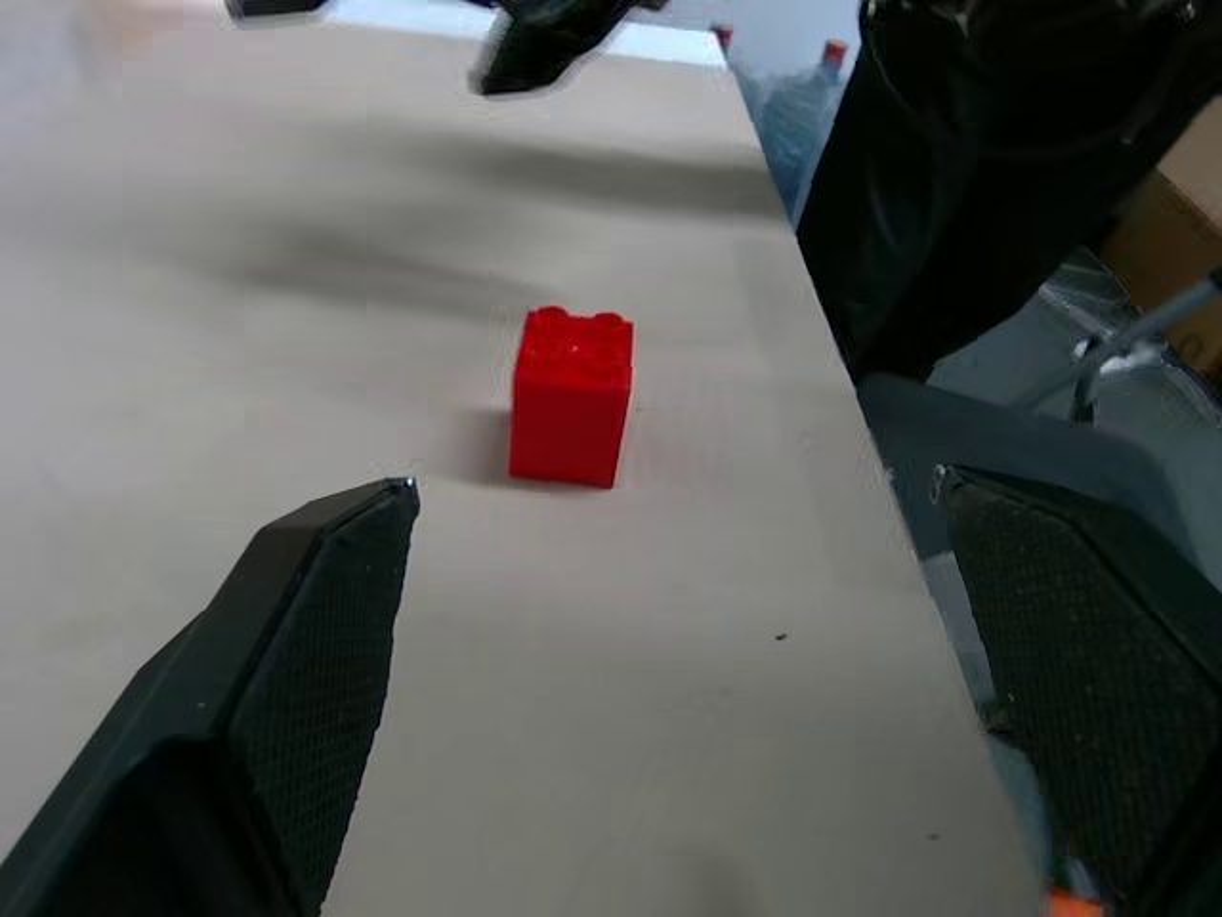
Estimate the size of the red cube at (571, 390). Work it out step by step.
Physical size ≈ 4.5 cm
Endpoints: (561, 480), (580, 318)
Size in the image = sqrt((580 - 561)^2 + (480 - 318)^2) = 163 px
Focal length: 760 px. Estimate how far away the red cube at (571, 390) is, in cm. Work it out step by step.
Depth = focal length * physical size / size in the image = 760 * 4.5 / 163 = 21.0 cm
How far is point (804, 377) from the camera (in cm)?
26.9
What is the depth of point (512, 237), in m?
0.32
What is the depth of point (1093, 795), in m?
0.07
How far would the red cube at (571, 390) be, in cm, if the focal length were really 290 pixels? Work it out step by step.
Depth = focal length * physical size / size in the image = 290 * 4.5 / 163 = 8.0 cm
